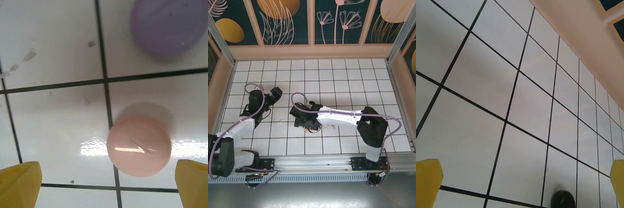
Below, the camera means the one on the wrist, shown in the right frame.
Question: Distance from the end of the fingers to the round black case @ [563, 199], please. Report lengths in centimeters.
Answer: Something like 21.8 cm.

